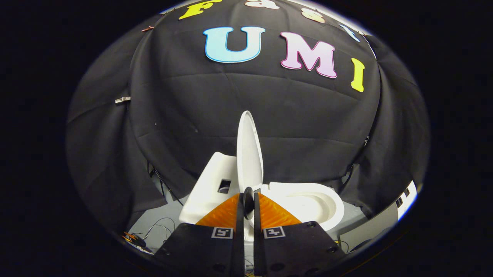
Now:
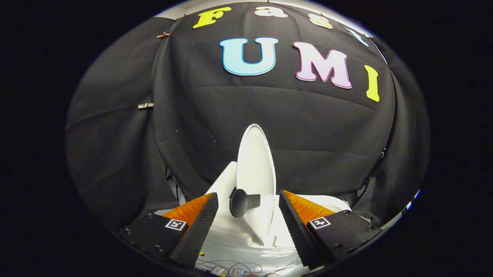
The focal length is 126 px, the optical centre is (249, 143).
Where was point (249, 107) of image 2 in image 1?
[231, 95]
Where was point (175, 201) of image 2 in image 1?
[161, 198]
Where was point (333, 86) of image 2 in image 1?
[318, 75]
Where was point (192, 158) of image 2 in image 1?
[173, 151]
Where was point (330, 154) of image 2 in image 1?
[313, 141]
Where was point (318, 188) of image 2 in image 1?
[302, 175]
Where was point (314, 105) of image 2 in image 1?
[298, 93]
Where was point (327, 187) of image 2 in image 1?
[312, 174]
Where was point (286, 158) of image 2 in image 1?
[270, 146]
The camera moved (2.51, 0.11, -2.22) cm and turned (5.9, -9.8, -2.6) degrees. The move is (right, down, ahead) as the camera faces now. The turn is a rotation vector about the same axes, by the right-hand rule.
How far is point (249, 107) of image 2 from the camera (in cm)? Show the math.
In image 1: (231, 95)
Lens distortion: too large to triangulate
Depth ~ 65.6 cm
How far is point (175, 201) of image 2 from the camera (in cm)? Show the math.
In image 1: (161, 198)
Lens distortion: too large to triangulate
Depth ~ 93.8 cm
